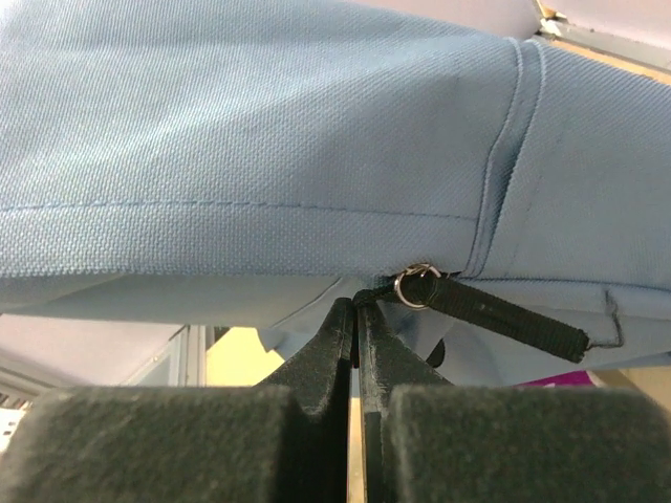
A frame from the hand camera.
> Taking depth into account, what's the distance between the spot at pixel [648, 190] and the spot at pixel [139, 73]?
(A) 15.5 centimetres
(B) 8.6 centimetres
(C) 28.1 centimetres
A
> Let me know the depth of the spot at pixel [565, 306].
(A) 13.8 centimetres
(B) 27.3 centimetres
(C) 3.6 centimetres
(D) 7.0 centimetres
A
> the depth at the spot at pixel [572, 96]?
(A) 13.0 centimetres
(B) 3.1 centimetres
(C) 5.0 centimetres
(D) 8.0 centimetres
A
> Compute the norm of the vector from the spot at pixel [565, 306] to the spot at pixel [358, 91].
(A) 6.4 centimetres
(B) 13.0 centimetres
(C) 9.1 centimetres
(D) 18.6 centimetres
C
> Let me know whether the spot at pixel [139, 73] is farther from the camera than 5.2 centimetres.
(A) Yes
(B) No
A
